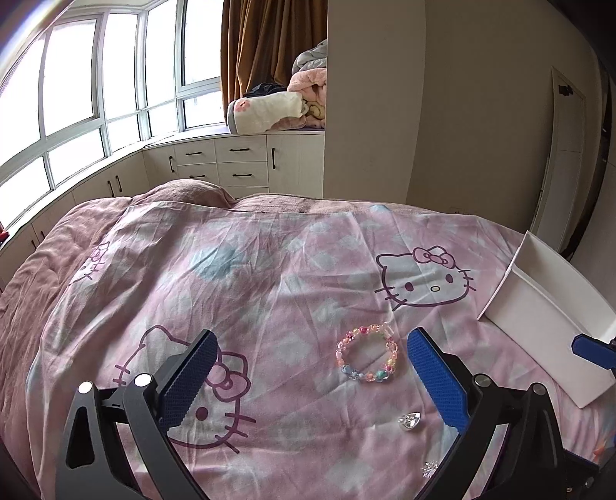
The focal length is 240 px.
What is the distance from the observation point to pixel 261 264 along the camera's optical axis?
1.167ft

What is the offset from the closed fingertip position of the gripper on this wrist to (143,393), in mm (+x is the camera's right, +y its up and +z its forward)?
(-57, -9, -73)

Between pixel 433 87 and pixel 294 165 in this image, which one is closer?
pixel 433 87

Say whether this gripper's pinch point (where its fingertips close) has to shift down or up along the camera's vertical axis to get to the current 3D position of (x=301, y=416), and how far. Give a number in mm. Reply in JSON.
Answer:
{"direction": "down", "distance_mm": 115}

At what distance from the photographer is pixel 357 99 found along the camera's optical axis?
0.736 metres

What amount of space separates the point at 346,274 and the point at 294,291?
0.080m

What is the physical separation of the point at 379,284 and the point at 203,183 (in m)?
0.483

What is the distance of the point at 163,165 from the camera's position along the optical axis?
4.553 feet

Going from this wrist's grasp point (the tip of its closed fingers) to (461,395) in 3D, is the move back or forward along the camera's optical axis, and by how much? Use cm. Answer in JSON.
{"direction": "back", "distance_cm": 7.0}

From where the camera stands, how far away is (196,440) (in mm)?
161

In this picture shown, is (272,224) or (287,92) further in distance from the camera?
(287,92)

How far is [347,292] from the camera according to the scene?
1.049 ft

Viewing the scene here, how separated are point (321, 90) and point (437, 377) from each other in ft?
4.610

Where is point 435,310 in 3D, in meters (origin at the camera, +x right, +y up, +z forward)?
(0.172, -0.062, 0.288)

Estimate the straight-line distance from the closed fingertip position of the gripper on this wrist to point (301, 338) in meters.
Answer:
0.148

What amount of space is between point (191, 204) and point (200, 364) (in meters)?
0.437

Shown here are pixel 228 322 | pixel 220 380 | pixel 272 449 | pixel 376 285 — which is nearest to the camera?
pixel 272 449

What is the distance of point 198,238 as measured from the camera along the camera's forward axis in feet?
1.271

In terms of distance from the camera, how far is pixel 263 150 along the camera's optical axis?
125.1 cm

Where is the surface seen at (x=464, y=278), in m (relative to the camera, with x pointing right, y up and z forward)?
(0.248, -0.022, 0.321)

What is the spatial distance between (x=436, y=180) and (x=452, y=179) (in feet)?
0.308

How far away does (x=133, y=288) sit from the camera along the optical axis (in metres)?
0.282

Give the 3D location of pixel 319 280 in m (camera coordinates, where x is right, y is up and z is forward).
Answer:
(0.013, -0.022, 0.336)

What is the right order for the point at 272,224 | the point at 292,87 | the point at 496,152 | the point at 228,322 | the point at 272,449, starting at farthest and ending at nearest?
the point at 292,87 > the point at 496,152 > the point at 272,224 > the point at 228,322 > the point at 272,449

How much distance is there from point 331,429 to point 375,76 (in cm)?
101.8

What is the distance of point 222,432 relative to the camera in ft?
0.576

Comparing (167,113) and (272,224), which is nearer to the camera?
(272,224)
